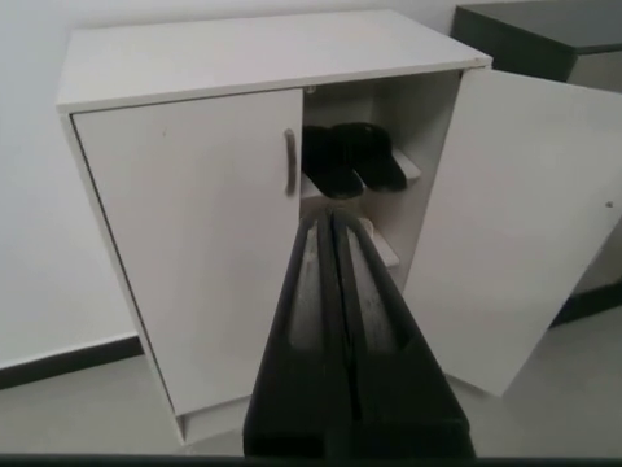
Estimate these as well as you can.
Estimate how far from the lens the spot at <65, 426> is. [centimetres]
86.4 cm.
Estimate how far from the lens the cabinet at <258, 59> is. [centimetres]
47.7 cm.
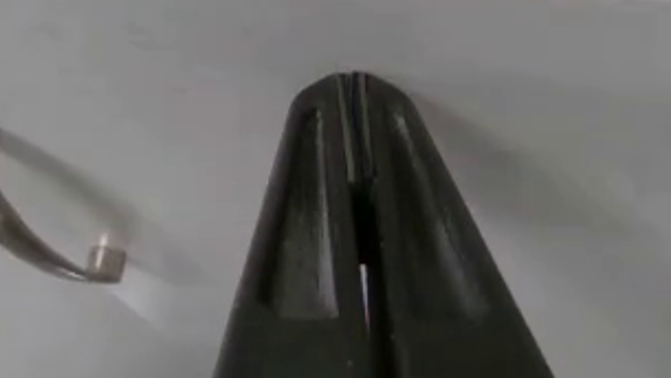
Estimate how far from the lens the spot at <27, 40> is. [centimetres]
18.1 cm.
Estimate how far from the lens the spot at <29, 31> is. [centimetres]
17.7 cm.
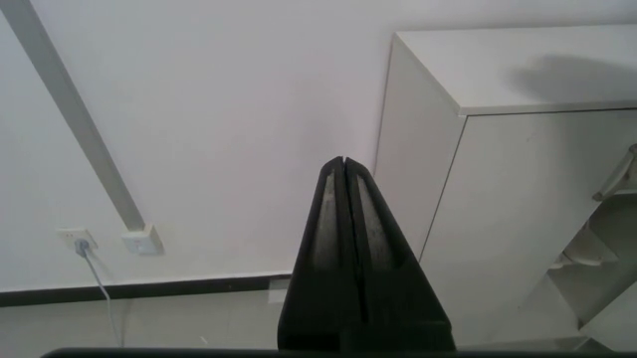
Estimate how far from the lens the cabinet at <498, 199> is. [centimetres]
39.3 cm.
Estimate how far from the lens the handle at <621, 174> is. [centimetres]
38.1 cm.
